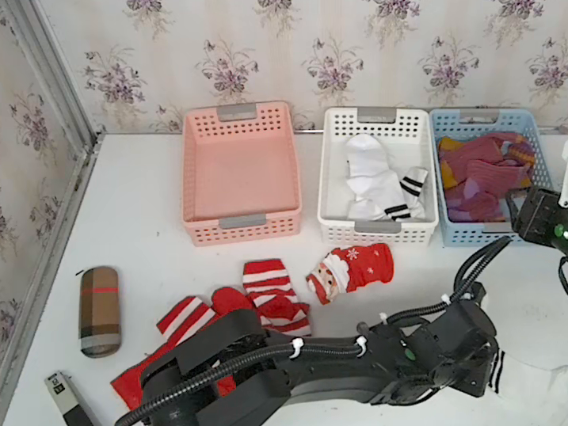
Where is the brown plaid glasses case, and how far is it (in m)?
(100, 329), 0.908 m
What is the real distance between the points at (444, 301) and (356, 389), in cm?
15.6
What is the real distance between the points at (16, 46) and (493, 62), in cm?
88.2
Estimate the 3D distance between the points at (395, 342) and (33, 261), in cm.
75.4
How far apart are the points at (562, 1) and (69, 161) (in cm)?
101.9
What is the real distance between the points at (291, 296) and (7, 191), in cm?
51.2
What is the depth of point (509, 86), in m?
1.20
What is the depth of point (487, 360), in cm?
76.0
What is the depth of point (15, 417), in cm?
86.0
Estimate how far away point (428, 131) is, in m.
1.12
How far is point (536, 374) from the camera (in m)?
0.89
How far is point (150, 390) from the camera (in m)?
0.50
